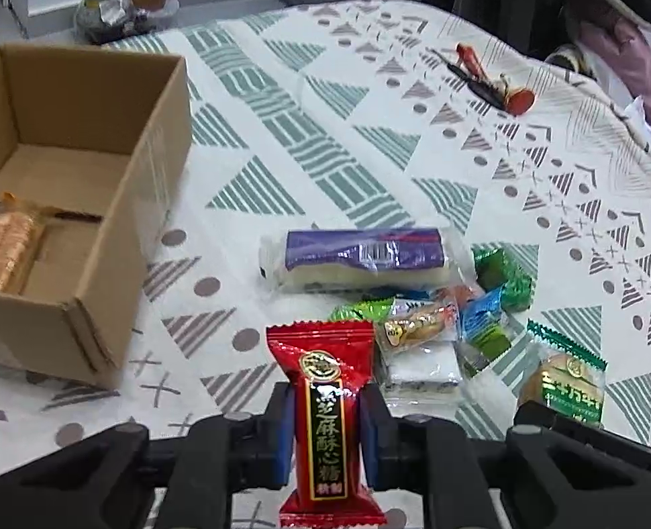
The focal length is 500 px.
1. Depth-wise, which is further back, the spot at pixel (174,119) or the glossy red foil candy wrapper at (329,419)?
The spot at pixel (174,119)
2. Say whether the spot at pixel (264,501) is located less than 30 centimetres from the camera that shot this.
Yes
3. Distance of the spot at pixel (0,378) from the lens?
24.6 centimetres
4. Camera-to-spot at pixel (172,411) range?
26.6 centimetres
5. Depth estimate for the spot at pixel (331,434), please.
13.4 centimetres
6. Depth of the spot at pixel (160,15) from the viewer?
124.8 centimetres
